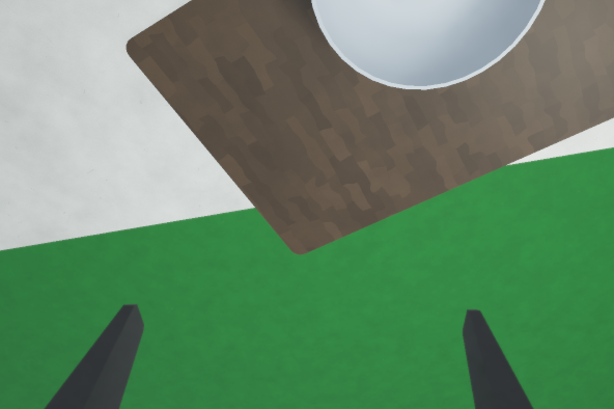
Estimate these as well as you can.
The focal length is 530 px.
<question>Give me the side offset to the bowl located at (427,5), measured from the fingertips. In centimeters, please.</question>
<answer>7.4 cm to the right</answer>
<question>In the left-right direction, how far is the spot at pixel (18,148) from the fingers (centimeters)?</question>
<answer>28.4 cm to the left</answer>
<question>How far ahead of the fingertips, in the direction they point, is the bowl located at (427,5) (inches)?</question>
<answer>12.9 in</answer>
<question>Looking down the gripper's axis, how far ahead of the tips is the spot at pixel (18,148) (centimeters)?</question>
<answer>31.0 cm</answer>
